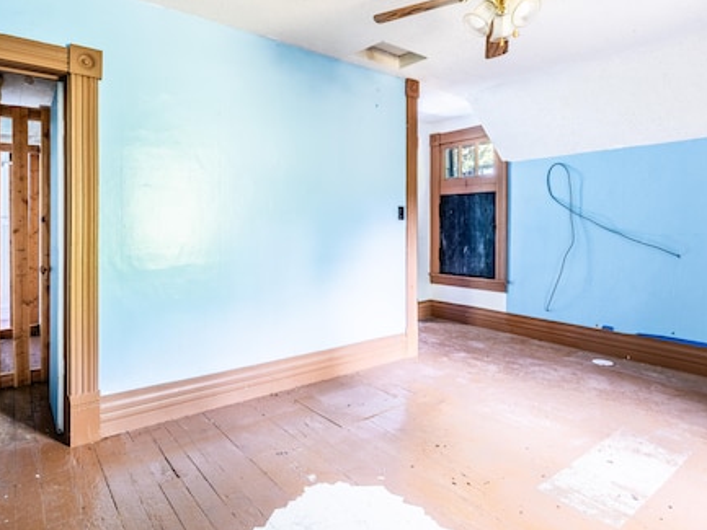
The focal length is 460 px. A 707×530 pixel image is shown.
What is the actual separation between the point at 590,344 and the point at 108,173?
446cm

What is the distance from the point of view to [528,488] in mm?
2161

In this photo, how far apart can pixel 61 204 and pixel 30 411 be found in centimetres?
147

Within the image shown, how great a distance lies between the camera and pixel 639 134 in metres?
4.17

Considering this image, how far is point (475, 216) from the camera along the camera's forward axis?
18.8ft

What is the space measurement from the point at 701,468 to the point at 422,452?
1400 mm

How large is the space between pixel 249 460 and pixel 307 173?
2052mm

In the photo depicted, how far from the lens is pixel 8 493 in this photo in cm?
206

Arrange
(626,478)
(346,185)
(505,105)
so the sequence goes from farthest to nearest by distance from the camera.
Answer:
(505,105) > (346,185) > (626,478)

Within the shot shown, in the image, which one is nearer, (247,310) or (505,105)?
(247,310)

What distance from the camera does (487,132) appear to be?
5.02 meters

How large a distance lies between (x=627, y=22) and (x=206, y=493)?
3681mm

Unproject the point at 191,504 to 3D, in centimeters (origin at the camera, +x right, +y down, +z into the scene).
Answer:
(-70, 104, 199)

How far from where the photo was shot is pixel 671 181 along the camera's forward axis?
4056mm

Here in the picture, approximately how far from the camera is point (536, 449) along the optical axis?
8.37ft

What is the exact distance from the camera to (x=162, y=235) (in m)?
2.81

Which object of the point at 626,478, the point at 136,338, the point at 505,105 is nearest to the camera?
the point at 626,478

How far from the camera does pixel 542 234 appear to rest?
5045 mm

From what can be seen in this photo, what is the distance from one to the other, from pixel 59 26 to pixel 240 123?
1089 mm

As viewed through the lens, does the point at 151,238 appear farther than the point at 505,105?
No

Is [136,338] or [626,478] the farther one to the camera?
[136,338]

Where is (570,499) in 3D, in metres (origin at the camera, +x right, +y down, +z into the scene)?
(0.97, 1.05, 2.08)

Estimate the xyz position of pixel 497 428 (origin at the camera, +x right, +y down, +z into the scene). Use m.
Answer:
(0.87, 0.99, 2.82)
